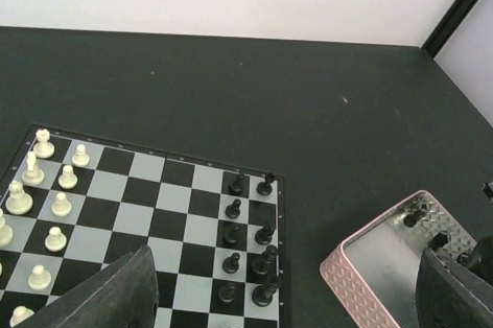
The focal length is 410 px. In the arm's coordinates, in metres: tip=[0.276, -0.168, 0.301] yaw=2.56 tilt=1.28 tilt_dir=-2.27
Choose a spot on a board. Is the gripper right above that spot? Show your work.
Board: pixel (136, 196)
Going straight down, the gripper lands: below the picture
Gap right in the picture ≈ -0.058 m
Gap up in the picture ≈ 0.200 m
Picture right, in the arm's axes = (cos(yaw), sin(yaw)) = (cos(2.56), sin(2.56)) = (-0.836, 0.549)
Picture up, in the arm's axes = (-sin(yaw), cos(yaw)) = (-0.549, -0.836)
Move = gap right * picture right + gap up * picture up = -0.058 * (-0.836, 0.549) + 0.200 * (-0.549, -0.836) = (-0.061, -0.199) m
New position = tip + move = (0.276, -0.168) + (-0.061, -0.199) = (0.215, -0.367) m
Distance to move = sqrt((-0.061)^2 + (-0.199)^2) = 0.208 m
Lined up (within 0.02 m)? 0.208 >= 0.02, so no
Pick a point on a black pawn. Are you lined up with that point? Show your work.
Black pawn: pixel (232, 212)
Going straight down, the gripper lands: below the picture
Gap right in the picture ≈ 0.038 m
Gap up in the picture ≈ 0.203 m
Picture right, in the arm's axes = (cos(yaw), sin(yaw)) = (cos(2.56), sin(2.56)) = (-0.836, 0.549)
Picture up, in the arm's axes = (-sin(yaw), cos(yaw)) = (-0.549, -0.836)
Move = gap right * picture right + gap up * picture up = 0.038 * (-0.836, 0.549) + 0.203 * (-0.549, -0.836) = (-0.143, -0.149) m
New position = tip + move = (0.276, -0.168) + (-0.143, -0.149) = (0.133, -0.317) m
Distance to move = sqrt((-0.143)^2 + (-0.149)^2) = 0.207 m
Lined up (within 0.02 m)? 0.207 >= 0.02, so no
